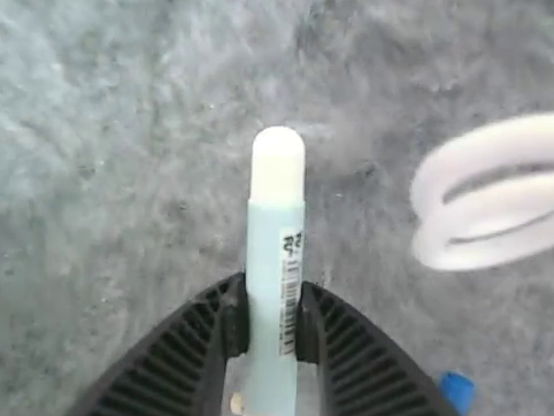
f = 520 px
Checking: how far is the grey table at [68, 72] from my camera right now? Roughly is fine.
Roughly 16 centimetres.
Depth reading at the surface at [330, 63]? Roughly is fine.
Roughly 15 centimetres.
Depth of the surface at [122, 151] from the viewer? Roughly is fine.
Roughly 16 centimetres.
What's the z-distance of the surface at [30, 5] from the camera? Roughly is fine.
Roughly 15 centimetres.
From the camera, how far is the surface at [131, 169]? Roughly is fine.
Roughly 16 centimetres.
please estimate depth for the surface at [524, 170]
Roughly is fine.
Roughly 15 centimetres.
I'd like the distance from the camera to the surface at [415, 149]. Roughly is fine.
Roughly 15 centimetres.
